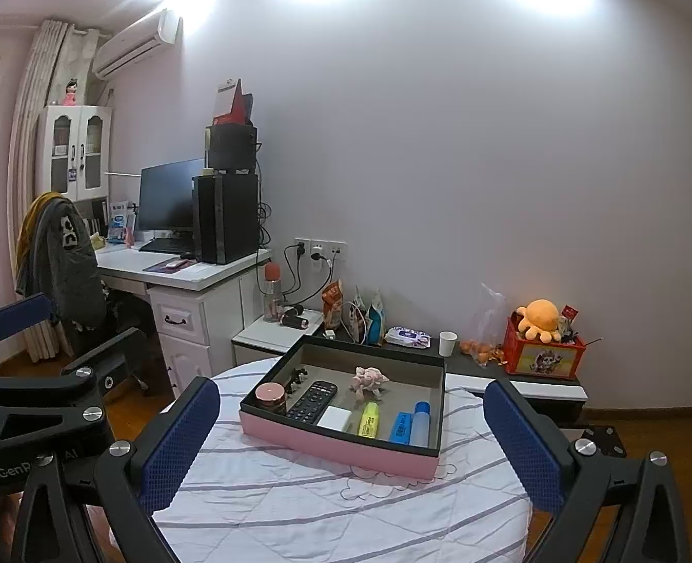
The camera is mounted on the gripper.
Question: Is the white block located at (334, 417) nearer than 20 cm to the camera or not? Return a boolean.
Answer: false

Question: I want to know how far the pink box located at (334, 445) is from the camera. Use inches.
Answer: 14.7 in

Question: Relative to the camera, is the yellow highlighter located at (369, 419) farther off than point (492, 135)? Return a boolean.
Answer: false

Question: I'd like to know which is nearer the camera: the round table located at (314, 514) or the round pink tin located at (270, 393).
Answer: the round table

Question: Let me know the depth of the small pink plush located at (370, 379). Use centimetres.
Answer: 48.7 cm

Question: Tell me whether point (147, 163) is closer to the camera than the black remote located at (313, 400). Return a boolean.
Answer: false

